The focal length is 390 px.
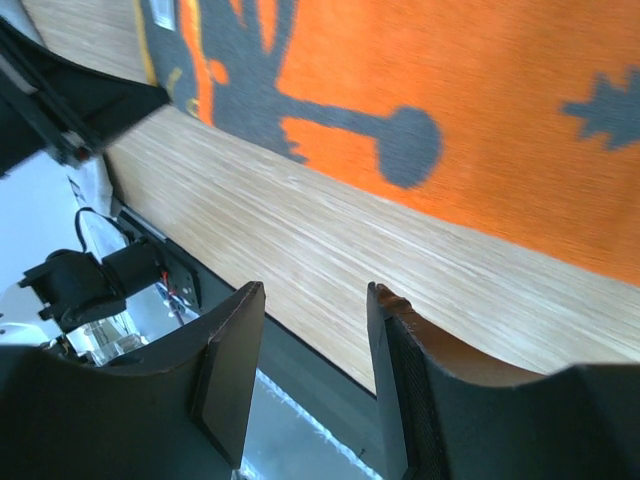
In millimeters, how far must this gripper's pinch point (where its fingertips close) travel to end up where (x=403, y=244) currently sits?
103

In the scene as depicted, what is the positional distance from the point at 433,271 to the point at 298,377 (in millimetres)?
245

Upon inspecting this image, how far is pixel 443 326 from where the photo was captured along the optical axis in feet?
0.803

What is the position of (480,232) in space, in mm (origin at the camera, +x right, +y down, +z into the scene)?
(81, -4, 198)

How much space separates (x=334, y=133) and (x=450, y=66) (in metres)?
0.078

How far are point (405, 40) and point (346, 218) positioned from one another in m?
0.116

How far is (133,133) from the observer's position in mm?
433

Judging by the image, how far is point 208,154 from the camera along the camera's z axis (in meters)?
0.345

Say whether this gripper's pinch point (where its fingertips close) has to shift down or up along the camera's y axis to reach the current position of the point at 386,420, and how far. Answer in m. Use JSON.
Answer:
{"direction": "down", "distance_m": 0.032}

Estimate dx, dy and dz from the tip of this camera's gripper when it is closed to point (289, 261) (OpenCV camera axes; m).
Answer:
(-0.024, 0.001, 0.183)

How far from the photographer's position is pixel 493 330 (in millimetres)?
219

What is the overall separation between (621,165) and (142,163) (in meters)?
0.450

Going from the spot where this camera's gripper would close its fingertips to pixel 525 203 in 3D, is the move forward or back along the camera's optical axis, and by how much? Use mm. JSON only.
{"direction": "forward", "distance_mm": 25}

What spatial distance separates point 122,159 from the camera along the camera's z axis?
491 mm

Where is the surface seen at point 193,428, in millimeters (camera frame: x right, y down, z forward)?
(-23, 33, 68)

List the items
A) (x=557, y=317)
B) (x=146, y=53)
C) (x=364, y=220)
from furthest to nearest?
1. (x=146, y=53)
2. (x=364, y=220)
3. (x=557, y=317)

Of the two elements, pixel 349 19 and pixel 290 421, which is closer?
pixel 349 19

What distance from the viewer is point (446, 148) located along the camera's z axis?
0.189m

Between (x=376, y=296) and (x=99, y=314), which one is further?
(x=99, y=314)

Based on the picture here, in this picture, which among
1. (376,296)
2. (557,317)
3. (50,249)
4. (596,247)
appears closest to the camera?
(376,296)

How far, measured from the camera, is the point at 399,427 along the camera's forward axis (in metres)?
0.090

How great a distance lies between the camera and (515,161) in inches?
6.66

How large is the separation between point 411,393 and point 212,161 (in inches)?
12.10

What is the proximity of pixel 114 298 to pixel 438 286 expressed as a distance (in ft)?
1.336

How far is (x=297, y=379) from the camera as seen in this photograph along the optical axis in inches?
16.58

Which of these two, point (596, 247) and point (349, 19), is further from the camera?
point (349, 19)

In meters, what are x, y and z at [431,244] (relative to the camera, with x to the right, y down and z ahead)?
(0.063, 0.003, 0.223)
